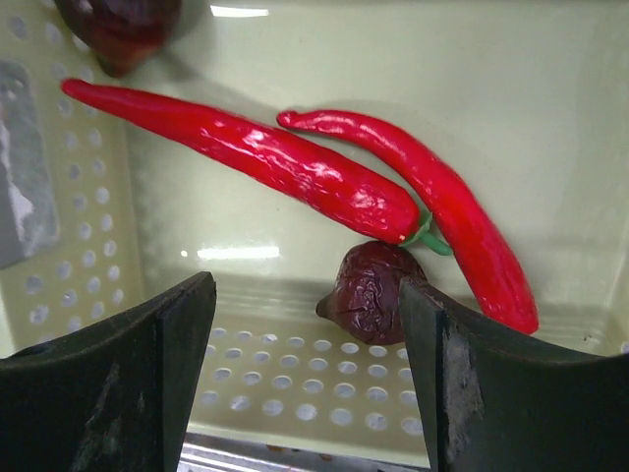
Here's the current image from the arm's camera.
Does pixel <594, 190> appear closer to the camera than pixel <98, 352> in this picture? Return a boolean.
False
From the camera, how far is pixel <192, 211> (cm)?
About 21.9cm.
Checking: how far is pixel <112, 172> from my camera right now (cm)?
About 20.6cm.
What is the direct line distance between pixel <112, 172> and pixel <317, 118> (cm)?
About 11.5cm.
Estimate how far from the lens pixel <235, 344> is. Give it in cm.
About 20.7cm.
please estimate depth for pixel <317, 118>
Give it in cm.
About 18.5cm.
